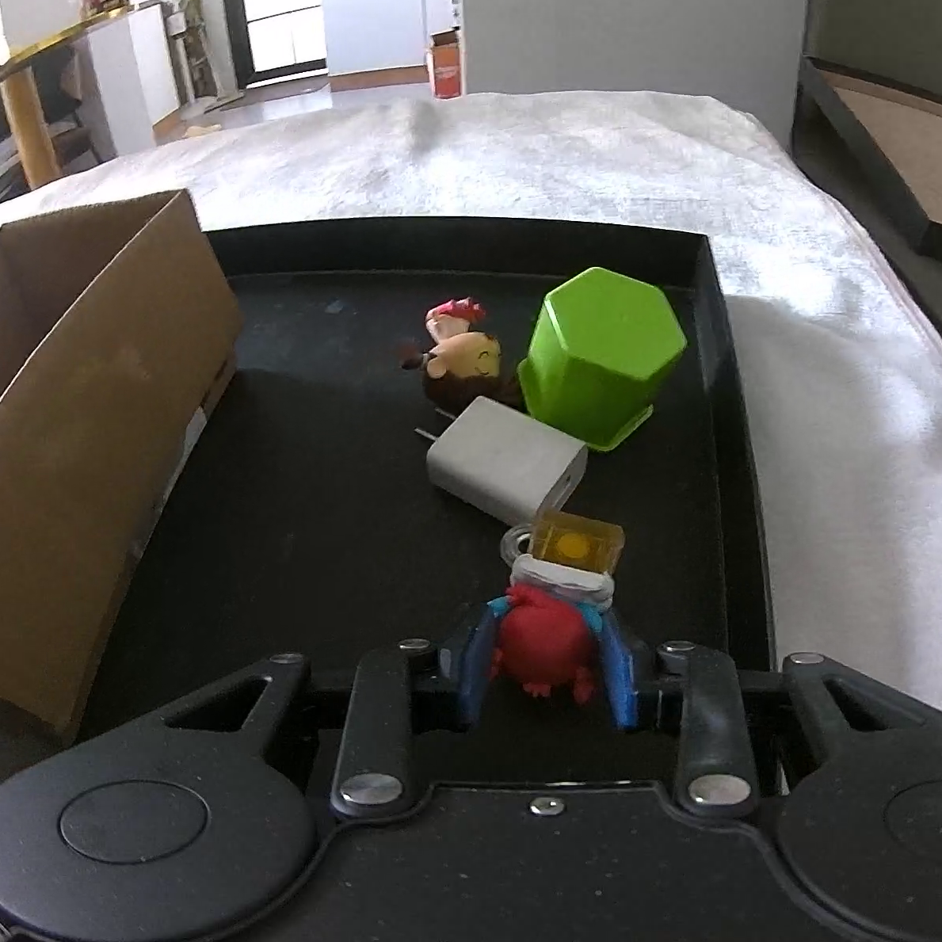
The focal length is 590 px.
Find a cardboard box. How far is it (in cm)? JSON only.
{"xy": [62, 375], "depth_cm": 12.6}
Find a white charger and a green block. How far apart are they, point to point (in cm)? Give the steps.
White charger: pixel (501, 460), depth ≈ 18.8 cm
Green block: pixel (608, 339), depth ≈ 18.0 cm
Gap across the image ≈ 5.0 cm
Depth gap = 18.8 - 18.0 = 0.8 cm
Total distance = sqrt(gap across the image^2 + depth gap^2) = sqrt(5.0^2 + 0.8^2) = 5.1 cm
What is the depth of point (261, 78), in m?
2.275
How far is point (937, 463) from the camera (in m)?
0.197
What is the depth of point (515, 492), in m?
0.182
